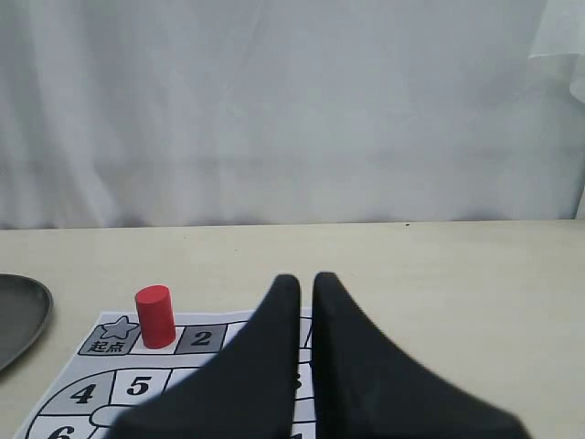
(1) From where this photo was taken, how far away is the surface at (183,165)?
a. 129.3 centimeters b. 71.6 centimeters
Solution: b. 71.6 centimeters
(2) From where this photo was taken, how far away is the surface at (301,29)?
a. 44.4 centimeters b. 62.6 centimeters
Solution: b. 62.6 centimeters
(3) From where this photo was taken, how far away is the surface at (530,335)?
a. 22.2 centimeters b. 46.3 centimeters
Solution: b. 46.3 centimeters
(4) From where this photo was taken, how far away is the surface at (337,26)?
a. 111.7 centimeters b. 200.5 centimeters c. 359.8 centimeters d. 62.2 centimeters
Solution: d. 62.2 centimeters
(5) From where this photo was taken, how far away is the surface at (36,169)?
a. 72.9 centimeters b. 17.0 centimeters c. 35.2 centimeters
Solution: a. 72.9 centimeters
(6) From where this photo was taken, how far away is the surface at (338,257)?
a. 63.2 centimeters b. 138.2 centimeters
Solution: a. 63.2 centimeters
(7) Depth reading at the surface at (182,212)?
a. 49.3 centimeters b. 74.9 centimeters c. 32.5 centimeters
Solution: b. 74.9 centimeters
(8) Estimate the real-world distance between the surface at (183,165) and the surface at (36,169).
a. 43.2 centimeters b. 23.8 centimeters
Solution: b. 23.8 centimeters
